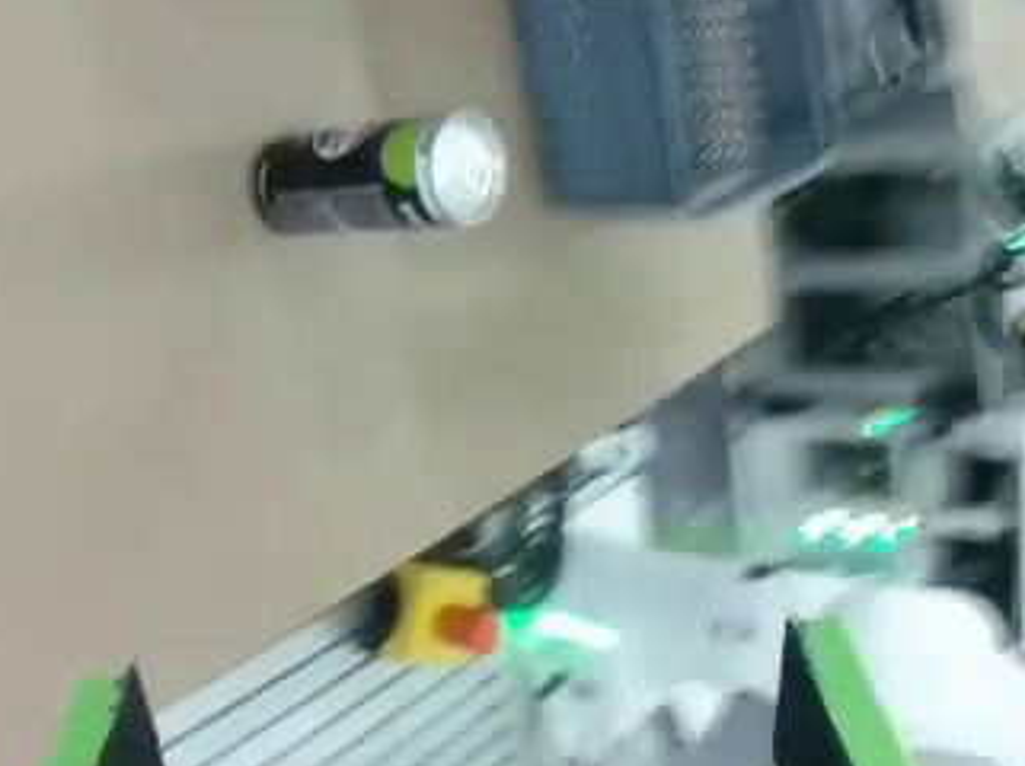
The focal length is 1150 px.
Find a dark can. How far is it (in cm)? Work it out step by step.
Location: (419, 170)
Opposite edges: (375, 124), (385, 229)
Apparent span = √((385 − 375)² + (229 − 124)²) = 105 px
Physical span ≈ 5.2 cm
Distance from the camera = focal length × physical span / apparent span = 1150 × 5.2 / 105 = 57.0 cm
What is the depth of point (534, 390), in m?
0.824
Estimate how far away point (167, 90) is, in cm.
58.3
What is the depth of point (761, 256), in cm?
108.5
